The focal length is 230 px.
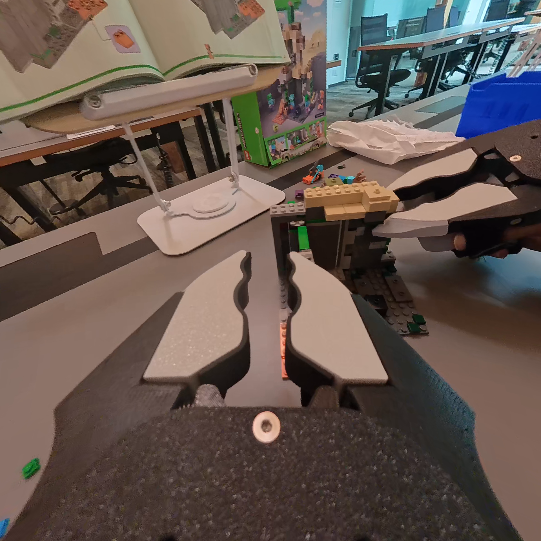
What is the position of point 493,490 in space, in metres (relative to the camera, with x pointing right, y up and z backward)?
(0.127, -0.125, -0.129)

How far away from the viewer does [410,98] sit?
144.82 inches

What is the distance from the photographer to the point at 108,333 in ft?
0.769

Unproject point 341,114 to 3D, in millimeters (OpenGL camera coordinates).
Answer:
(1107, 2413, -3518)

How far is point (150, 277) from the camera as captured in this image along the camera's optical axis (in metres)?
0.289

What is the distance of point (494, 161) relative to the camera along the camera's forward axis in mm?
180

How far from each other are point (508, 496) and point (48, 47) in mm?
463

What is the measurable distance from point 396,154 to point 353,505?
50.3 cm

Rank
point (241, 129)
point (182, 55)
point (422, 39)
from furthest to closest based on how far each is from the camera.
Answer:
point (422, 39) > point (241, 129) > point (182, 55)

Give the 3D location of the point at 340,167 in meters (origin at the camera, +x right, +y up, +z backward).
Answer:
(0.142, 0.209, -0.459)

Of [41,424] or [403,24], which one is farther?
[403,24]

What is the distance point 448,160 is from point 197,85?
275 millimetres

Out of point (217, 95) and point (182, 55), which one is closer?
point (182, 55)

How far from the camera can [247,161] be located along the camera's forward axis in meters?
0.543

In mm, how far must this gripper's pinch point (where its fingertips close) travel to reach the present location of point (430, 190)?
174

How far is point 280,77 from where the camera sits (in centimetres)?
42.1

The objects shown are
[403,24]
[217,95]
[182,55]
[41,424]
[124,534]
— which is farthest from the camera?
[403,24]

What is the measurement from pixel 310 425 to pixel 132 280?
302 mm

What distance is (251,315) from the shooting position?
0.232m

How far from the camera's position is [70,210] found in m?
2.102

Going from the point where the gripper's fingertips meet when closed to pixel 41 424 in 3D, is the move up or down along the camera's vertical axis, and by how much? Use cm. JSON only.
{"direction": "down", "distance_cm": 13.1}

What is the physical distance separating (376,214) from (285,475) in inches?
7.44

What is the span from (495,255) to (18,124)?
22.108 ft

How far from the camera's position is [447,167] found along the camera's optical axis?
7.71 inches

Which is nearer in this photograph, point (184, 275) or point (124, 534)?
point (124, 534)

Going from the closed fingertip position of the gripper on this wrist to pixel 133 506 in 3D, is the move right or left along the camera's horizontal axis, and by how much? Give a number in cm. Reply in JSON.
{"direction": "left", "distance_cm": 2.2}

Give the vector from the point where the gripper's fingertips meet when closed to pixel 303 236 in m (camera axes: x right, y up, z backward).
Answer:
(0.030, 0.020, -0.050)
